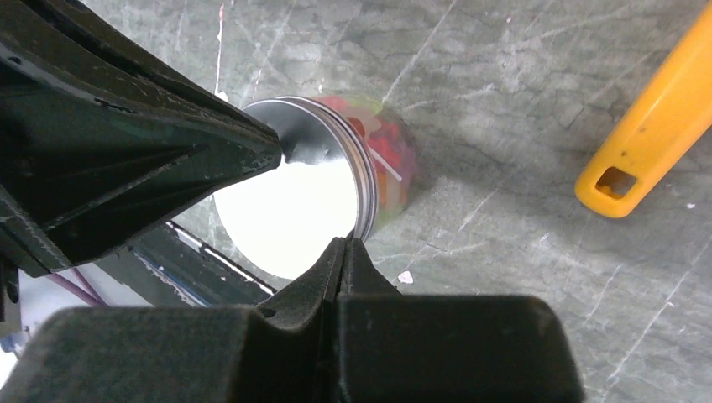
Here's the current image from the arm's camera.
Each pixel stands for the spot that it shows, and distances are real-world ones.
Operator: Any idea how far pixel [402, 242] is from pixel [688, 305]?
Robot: Approx. 13.6 centimeters
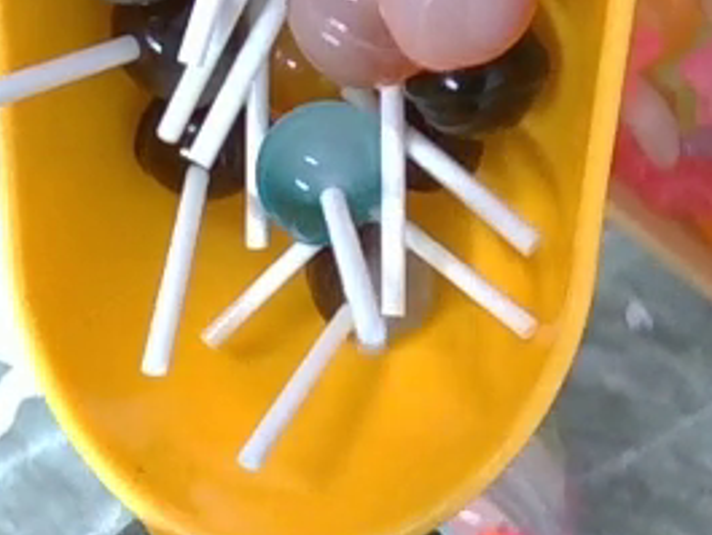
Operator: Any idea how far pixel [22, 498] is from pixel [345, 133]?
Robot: Approx. 21.9 centimeters
